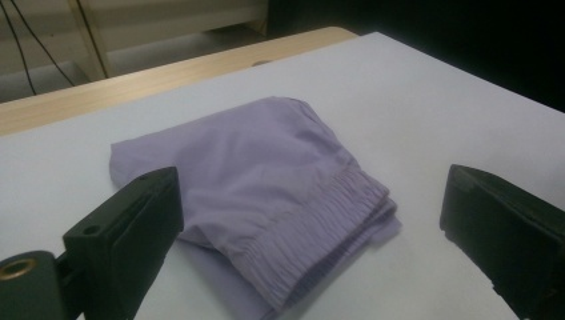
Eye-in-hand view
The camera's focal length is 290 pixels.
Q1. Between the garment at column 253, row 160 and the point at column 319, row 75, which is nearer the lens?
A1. garment at column 253, row 160

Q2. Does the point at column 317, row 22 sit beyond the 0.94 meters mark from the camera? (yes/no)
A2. Yes.

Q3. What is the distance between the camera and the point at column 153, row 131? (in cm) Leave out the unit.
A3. 28.9

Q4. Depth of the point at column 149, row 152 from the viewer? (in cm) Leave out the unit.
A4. 23.7

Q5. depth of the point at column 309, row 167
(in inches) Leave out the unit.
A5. 9.6

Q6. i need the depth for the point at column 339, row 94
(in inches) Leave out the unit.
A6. 14.6

